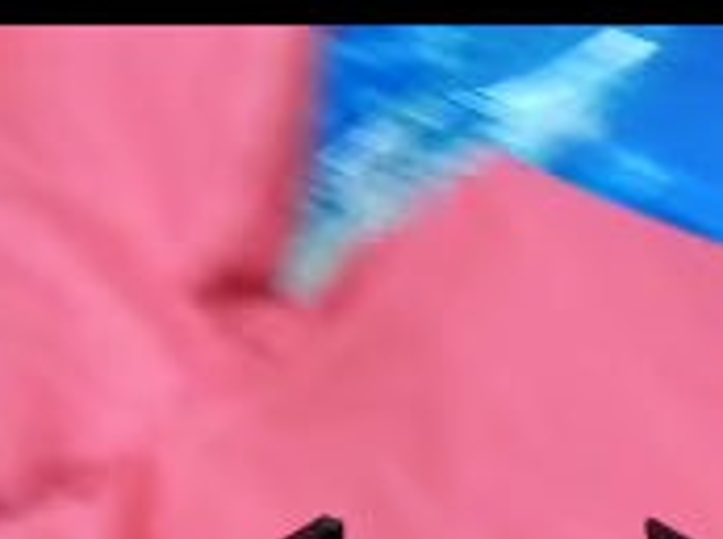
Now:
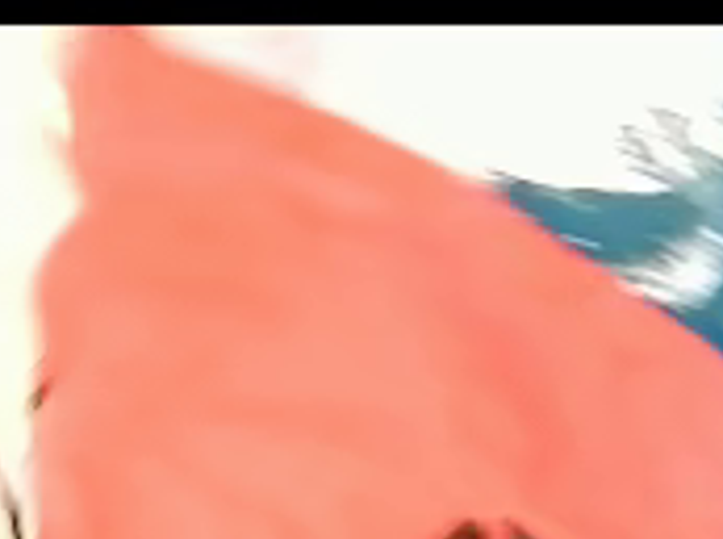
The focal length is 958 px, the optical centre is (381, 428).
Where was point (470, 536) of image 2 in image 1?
on the gripper
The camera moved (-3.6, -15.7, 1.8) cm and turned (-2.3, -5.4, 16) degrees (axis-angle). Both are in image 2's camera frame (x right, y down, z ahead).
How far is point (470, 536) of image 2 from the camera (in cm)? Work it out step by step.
In image 1: it moves with the camera, so can't triangulate
Depth by eye ≈ 15.9 cm
